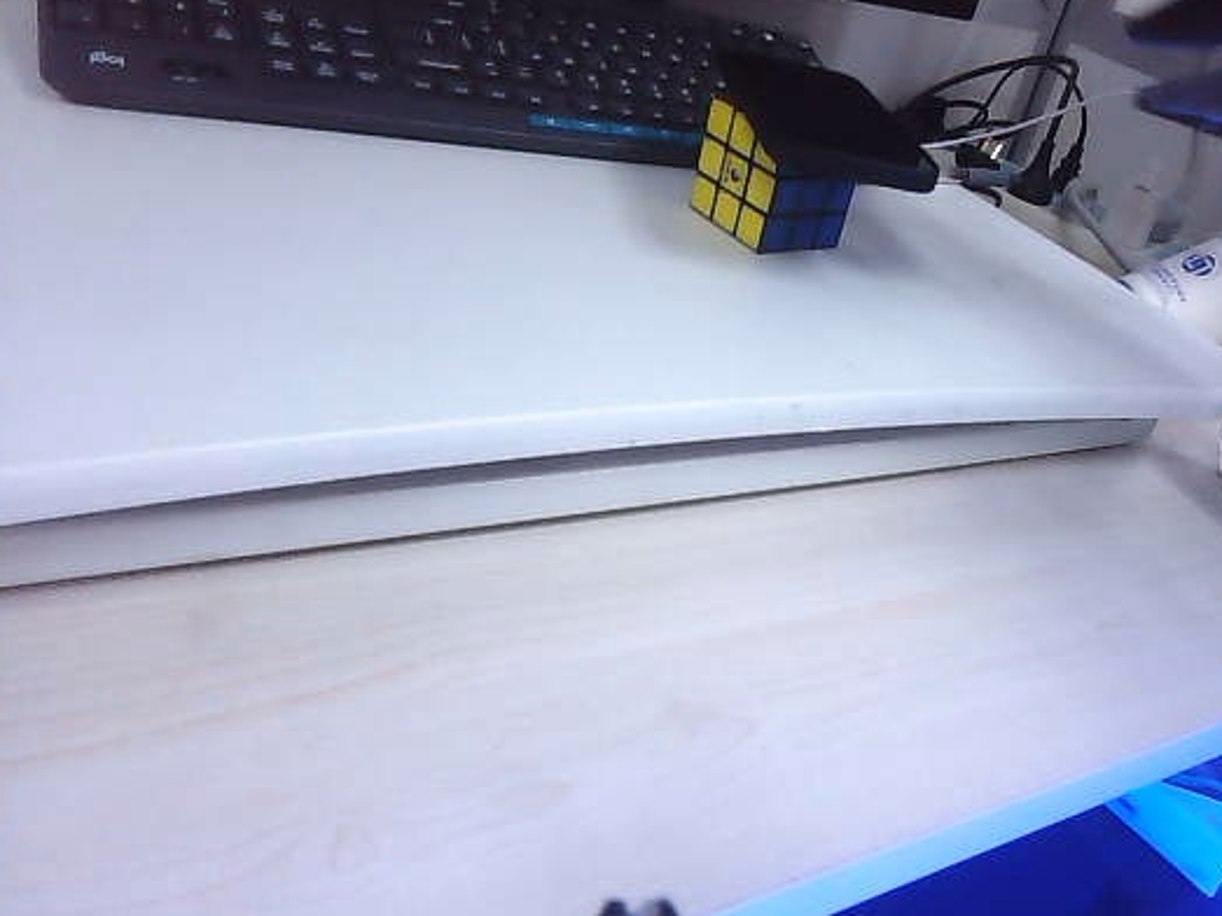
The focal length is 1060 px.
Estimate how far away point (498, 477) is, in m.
0.367
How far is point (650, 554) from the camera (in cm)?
39.8
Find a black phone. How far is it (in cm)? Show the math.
Pixel: (828, 115)
Opposite edges: (735, 104), (920, 144)
Apparent size = sqrt((920 - 735)^2 + (144 - 104)^2) = 189 px
Physical size ≈ 9.6 cm
Depth = focal length * physical size / apparent size = 1060 * 9.6 / 189 = 53.8 cm
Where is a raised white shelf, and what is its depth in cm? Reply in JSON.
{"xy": [447, 342], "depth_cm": 37.2}
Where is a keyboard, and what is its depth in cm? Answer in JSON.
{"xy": [353, 43], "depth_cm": 51.2}
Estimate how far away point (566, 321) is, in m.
0.409
